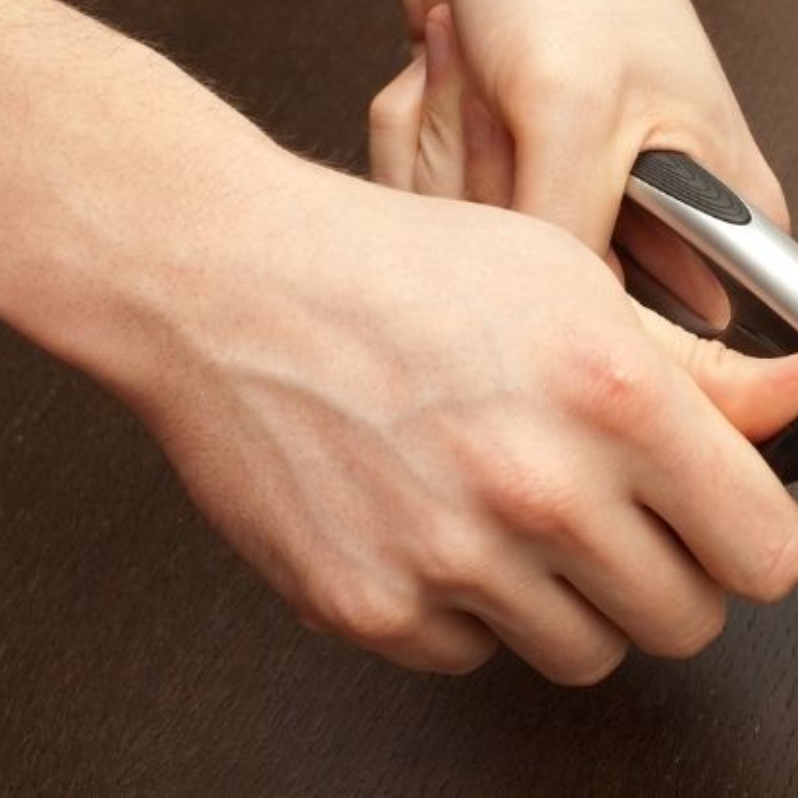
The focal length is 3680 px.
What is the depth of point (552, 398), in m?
0.703
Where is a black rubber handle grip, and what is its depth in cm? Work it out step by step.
Location: (691, 186)
Endpoints: (637, 157), (752, 218)
Span in pixels = √((752 − 637)² + (218 − 157)²) = 130 px
True span ≈ 2.8 cm
Depth = focal length × true span ÷ span in pixels = 3680 × 2.8 ÷ 130 = 79.3 cm
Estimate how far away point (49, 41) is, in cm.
74.4
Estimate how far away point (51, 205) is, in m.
0.727
